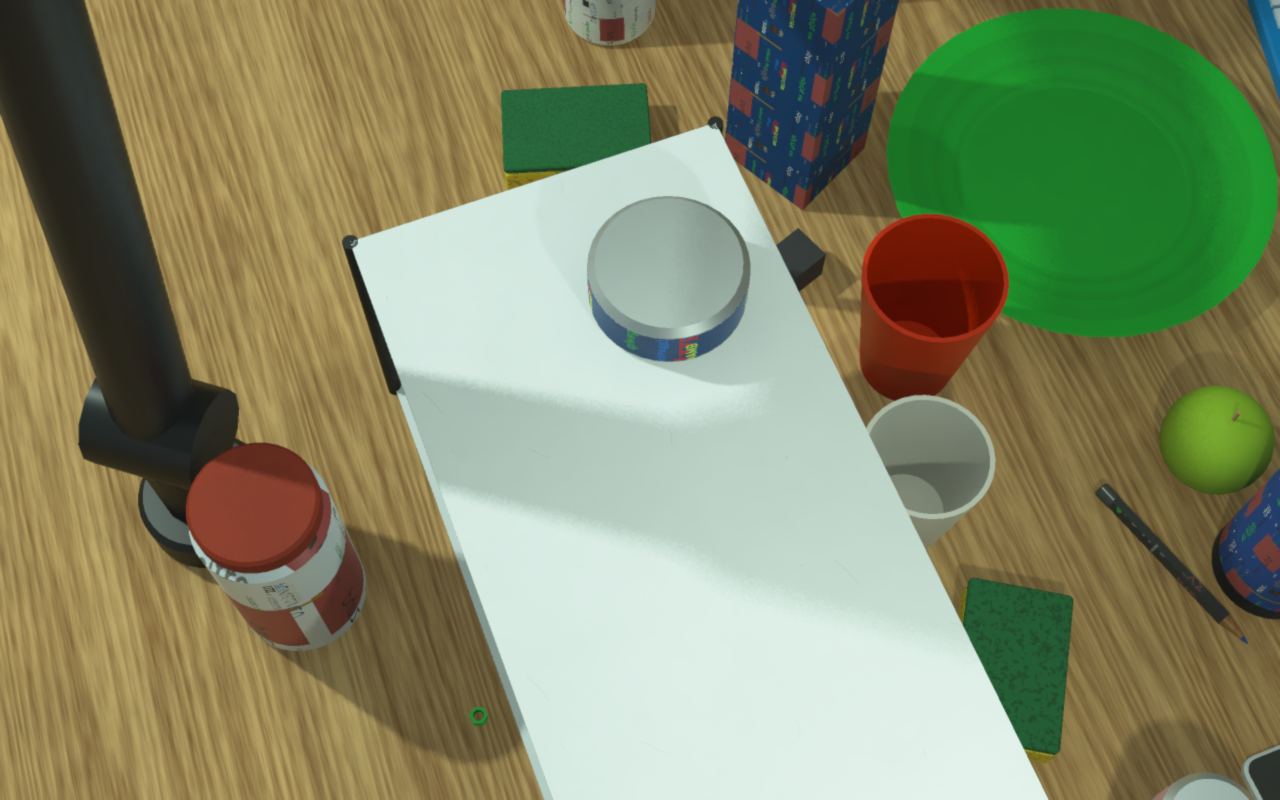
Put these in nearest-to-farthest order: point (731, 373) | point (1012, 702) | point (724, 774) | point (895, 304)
point (724, 774) → point (731, 373) → point (1012, 702) → point (895, 304)

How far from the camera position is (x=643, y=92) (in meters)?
1.115

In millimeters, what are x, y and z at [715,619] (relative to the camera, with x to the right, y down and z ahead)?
(37, 107, 791)

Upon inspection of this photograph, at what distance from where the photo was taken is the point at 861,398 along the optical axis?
1.048m

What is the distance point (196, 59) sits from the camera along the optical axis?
1158 millimetres

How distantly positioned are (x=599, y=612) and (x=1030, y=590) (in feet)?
1.003

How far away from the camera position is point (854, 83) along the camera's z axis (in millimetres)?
1019

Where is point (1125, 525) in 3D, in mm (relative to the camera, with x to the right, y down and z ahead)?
(302, 78, 1006)

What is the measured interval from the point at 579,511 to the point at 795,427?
120mm

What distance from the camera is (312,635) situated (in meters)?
0.948

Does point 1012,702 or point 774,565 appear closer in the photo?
point 774,565

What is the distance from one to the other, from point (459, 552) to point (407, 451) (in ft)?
0.260

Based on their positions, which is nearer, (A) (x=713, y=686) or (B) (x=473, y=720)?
(A) (x=713, y=686)

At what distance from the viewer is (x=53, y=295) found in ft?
3.533

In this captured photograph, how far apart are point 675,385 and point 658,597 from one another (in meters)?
0.116

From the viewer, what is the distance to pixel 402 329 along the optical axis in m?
0.857

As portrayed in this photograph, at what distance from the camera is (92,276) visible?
75.4 centimetres
